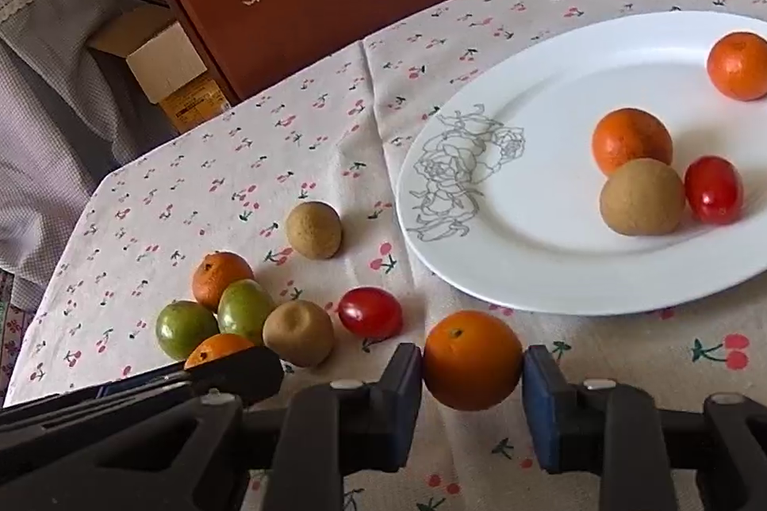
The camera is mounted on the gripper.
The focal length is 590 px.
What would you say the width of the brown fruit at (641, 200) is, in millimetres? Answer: 29 mm
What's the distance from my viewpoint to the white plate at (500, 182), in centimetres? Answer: 26.0 cm
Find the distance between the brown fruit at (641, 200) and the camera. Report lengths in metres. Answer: 0.191 m
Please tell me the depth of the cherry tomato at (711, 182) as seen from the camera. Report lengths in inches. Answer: 7.3 in
